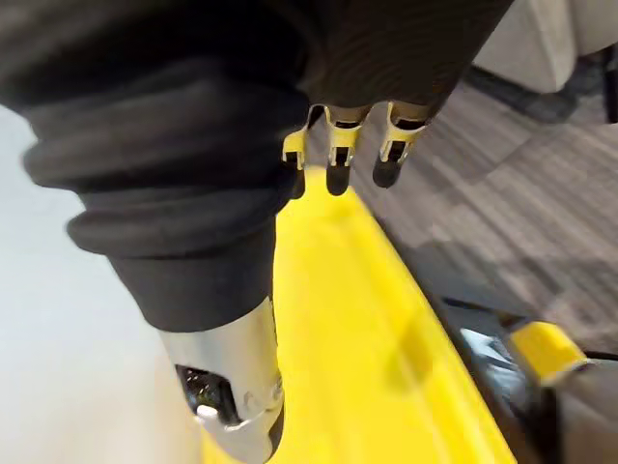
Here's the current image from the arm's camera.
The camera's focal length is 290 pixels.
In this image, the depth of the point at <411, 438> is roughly 0.139 m.
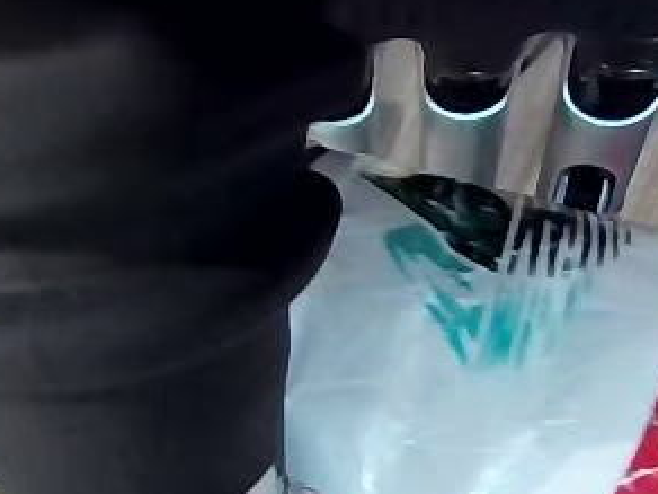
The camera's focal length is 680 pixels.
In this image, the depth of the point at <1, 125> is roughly 0.049 m.
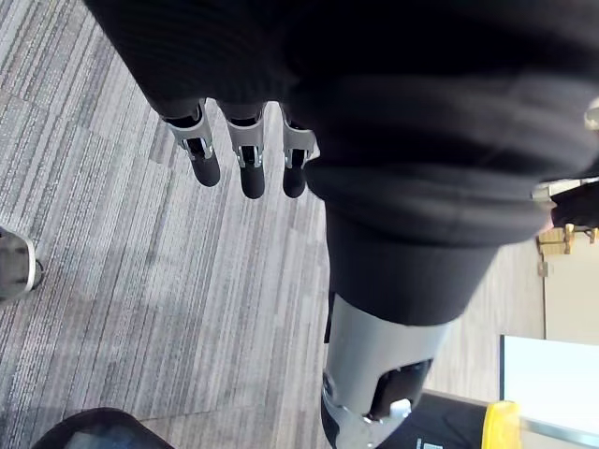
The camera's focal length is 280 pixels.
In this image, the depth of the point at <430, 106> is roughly 0.047 m.
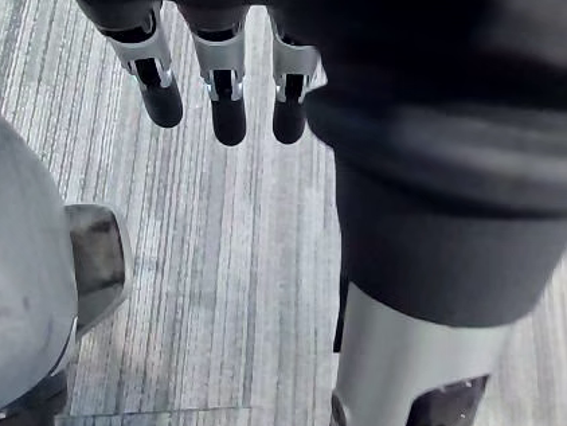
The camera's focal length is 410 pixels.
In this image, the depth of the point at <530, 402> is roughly 0.713 m.
